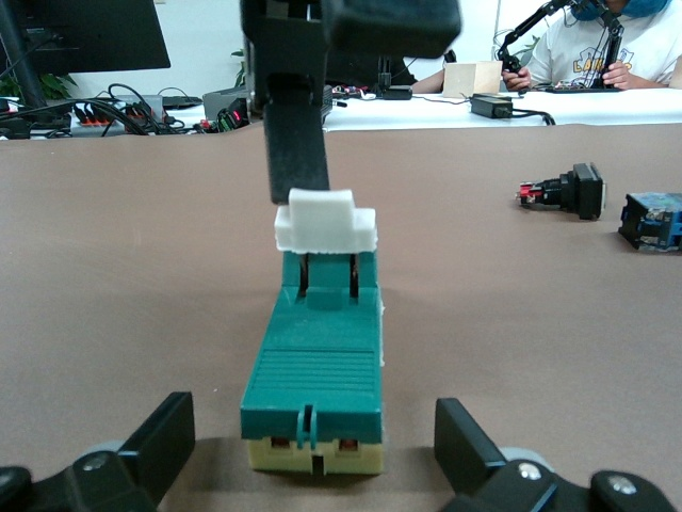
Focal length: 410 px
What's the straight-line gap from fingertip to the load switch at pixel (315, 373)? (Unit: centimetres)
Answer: The gap from the gripper tips to the load switch at pixel (315, 373) is around 3.9 centimetres.
